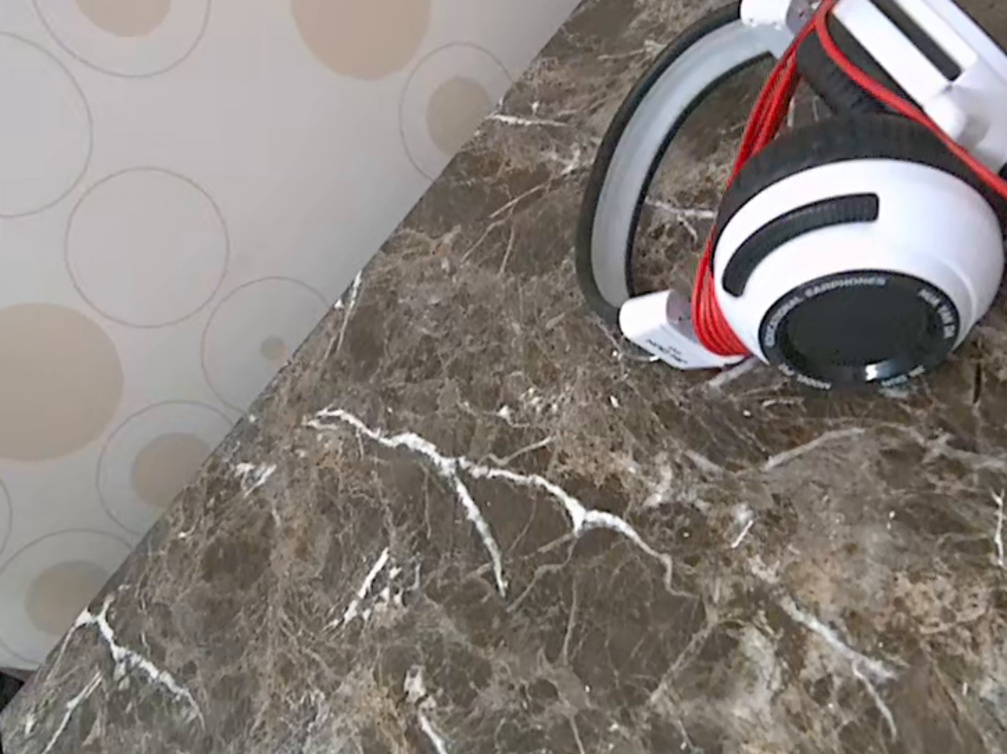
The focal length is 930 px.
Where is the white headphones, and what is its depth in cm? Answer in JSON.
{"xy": [850, 272], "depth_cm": 29.5}
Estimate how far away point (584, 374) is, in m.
0.466
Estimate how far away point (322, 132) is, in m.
0.679
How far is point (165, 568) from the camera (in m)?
0.591
